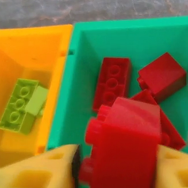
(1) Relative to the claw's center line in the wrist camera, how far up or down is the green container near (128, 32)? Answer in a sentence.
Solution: Seen from the wrist camera, the green container near (128, 32) sits off the gripper axis vertically, at 1.1 cm up.
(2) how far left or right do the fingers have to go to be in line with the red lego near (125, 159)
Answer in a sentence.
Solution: The lateral move that lines the hand up with the red lego near (125, 159) is 0.4 cm to the right.
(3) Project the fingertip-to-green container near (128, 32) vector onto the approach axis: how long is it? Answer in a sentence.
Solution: The axial distance from the jaws to the green container near (128, 32) is 14.1 cm.
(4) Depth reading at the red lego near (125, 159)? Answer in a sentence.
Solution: Seen from the camera, the red lego near (125, 159) lies at a depth of 7.2 cm.
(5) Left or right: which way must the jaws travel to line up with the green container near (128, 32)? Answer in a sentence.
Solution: The side of the gripper that the green container near (128, 32) is on is the right.
